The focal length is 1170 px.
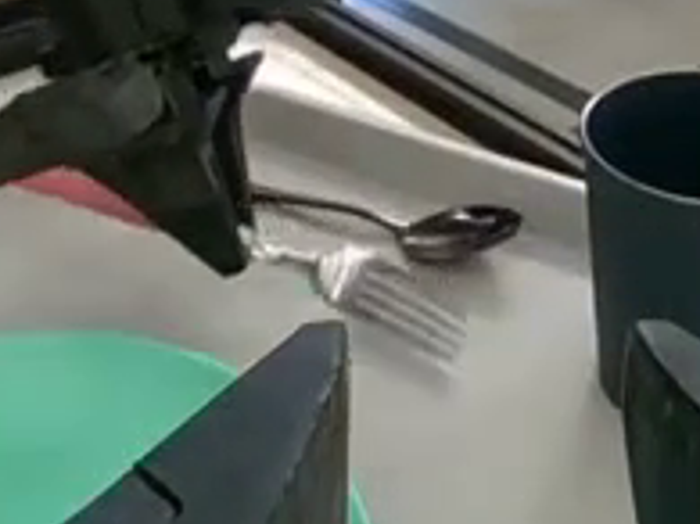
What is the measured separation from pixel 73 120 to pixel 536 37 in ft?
6.899

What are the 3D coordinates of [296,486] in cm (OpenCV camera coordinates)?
(-0.3, 1.5, 7.8)

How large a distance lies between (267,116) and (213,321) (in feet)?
0.447

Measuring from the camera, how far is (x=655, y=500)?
0.095 metres

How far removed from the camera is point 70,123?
0.348m

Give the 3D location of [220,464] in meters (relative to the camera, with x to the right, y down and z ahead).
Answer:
(-0.008, 0.013, 0.078)

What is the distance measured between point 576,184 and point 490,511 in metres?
0.161

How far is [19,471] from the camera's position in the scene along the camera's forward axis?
0.400m

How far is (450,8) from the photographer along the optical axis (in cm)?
247.6

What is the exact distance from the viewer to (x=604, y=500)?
38.2 cm

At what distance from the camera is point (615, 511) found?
0.380m

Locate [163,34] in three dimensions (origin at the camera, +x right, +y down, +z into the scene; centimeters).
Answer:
(-6.2, -7.7, 39.4)

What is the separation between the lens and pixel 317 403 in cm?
8.8

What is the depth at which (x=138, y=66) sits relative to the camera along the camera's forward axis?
36.4 centimetres

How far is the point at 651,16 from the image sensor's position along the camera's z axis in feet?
7.936

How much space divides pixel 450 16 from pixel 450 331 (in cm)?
209.1
